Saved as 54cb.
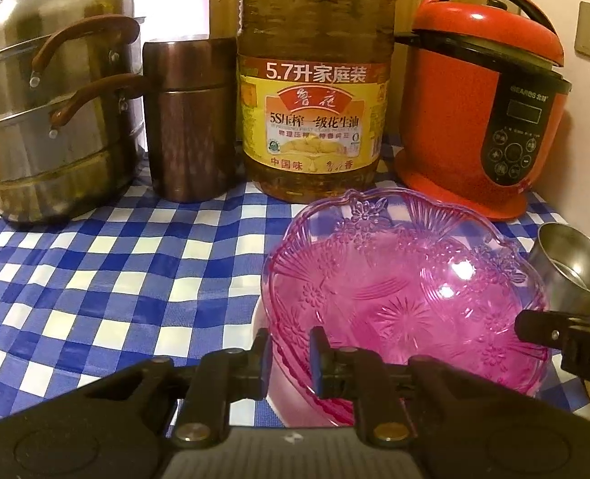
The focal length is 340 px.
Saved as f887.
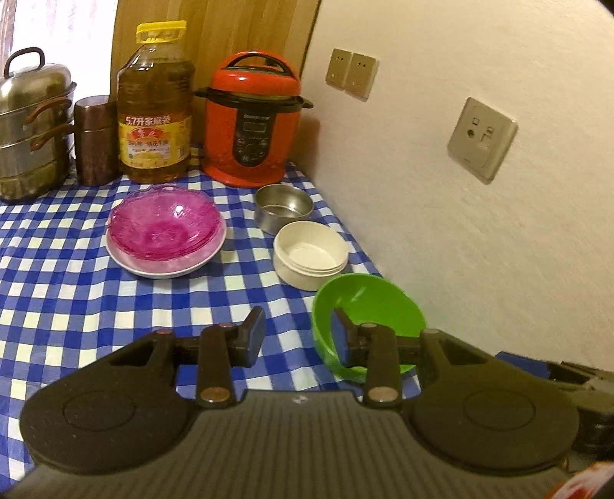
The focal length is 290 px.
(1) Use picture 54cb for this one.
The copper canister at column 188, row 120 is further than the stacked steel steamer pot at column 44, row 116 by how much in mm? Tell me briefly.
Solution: Around 89 mm, I think.
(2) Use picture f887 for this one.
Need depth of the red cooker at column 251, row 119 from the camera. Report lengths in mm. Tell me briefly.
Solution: Close to 517 mm.
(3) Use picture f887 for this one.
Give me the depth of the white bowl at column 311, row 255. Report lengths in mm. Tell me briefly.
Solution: Its depth is about 504 mm.
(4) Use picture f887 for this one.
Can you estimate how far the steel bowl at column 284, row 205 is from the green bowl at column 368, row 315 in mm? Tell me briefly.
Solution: Around 294 mm, point to point.
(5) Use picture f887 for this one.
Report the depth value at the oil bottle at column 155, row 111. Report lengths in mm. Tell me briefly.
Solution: The oil bottle at column 155, row 111 sits about 465 mm away.
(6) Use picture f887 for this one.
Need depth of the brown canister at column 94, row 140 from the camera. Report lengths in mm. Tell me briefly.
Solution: It's 477 mm away.
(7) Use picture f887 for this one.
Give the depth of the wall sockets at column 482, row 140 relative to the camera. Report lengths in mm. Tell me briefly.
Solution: 299 mm from the camera.
